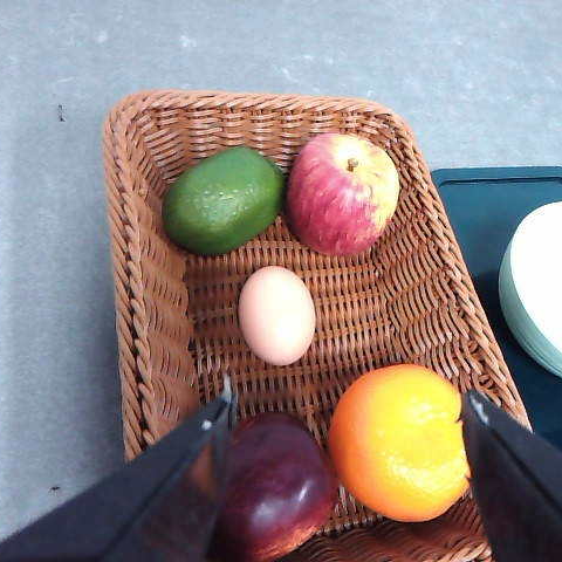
Q: Measure the width of the green fruit at [224, 199] from the image. A rough figure will do. Don't use digits.
A: Fifty-three millimetres.
Q: Which of the egg at [276, 314] and the dark red fruit at [274, 485] is at the front, depth-wise?
A: The dark red fruit.
